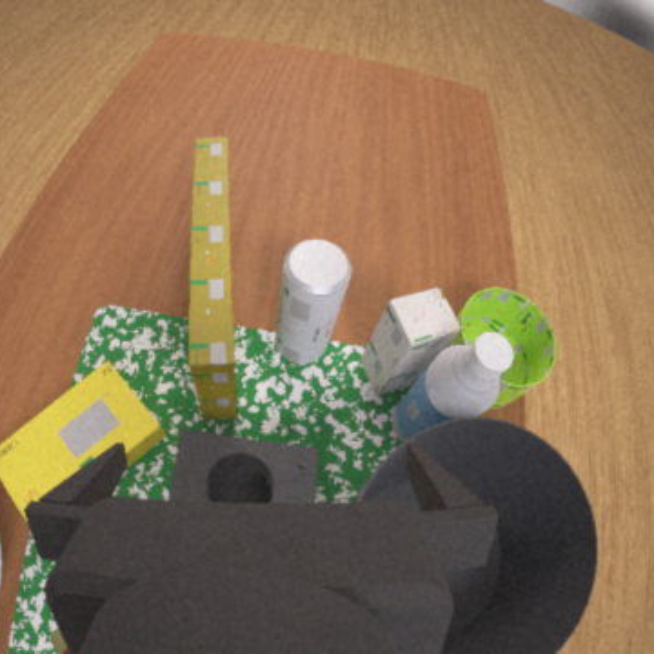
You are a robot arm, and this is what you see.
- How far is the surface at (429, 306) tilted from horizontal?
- 0 degrees
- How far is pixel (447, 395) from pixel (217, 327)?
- 0.176m
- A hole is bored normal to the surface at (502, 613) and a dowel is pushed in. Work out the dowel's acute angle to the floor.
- 13 degrees
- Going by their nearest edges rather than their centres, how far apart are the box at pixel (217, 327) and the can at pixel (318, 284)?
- 0.041m
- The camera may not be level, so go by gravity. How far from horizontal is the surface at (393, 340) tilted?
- 90 degrees
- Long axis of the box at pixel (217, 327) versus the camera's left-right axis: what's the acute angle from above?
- 82 degrees
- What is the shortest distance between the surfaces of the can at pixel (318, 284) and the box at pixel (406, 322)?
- 0.036m
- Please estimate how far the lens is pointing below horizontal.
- 60 degrees
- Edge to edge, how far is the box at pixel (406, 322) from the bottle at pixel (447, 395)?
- 0.010m
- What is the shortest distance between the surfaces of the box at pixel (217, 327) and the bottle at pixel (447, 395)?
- 0.147m
